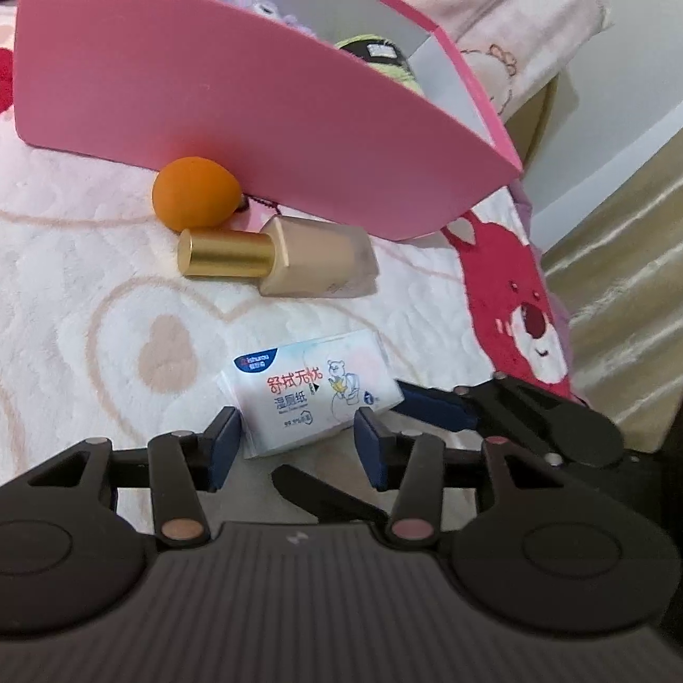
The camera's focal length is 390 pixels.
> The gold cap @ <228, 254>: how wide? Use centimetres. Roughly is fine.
Close to 2 centimetres.
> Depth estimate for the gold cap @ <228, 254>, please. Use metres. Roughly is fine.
I'd say 0.18 metres.
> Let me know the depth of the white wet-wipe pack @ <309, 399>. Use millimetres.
Approximately 164 millimetres.
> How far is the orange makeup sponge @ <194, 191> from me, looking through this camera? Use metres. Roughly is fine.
I'd say 0.17 metres.
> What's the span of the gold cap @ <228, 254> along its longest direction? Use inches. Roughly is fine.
2 inches.
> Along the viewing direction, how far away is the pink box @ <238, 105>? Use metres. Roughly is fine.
That's 0.16 metres.
